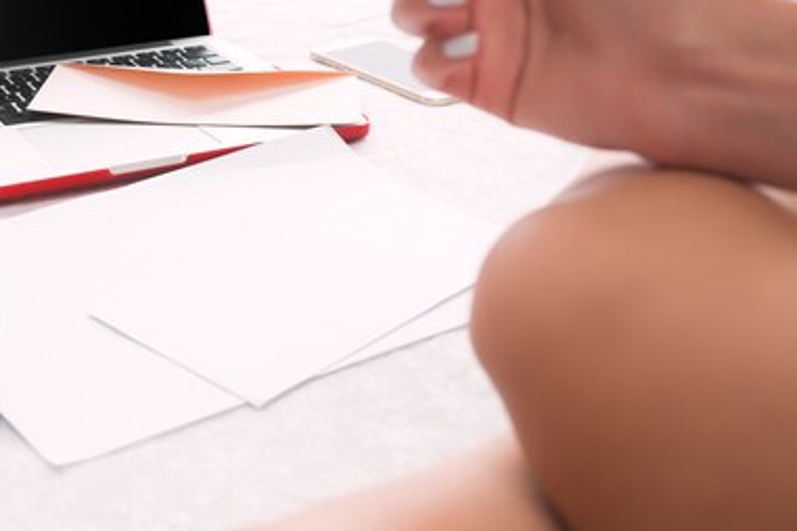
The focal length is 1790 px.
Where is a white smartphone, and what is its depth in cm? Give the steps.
Position in the image: (381, 67)
Edge pixels: (314, 49), (454, 99)
Size in the image = sqrt((454 - 314)**2 + (99 - 49)**2) = 149 px
Real size ~ 9.8 cm
Distance = focal length * real size / size in the image = 1790 * 9.8 / 149 = 117.7 cm
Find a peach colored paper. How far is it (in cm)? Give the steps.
Position in the image: (201, 95)
Edge pixels: (38, 90), (360, 103)
Size in the image = sqrt((360 - 38)**2 + (103 - 90)**2) = 322 px
Real size ~ 19.2 cm
Distance = focal length * real size / size in the image = 1790 * 19.2 / 322 = 106.7 cm
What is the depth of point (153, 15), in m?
1.191
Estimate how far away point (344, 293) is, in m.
0.871
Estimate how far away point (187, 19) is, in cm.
120.3
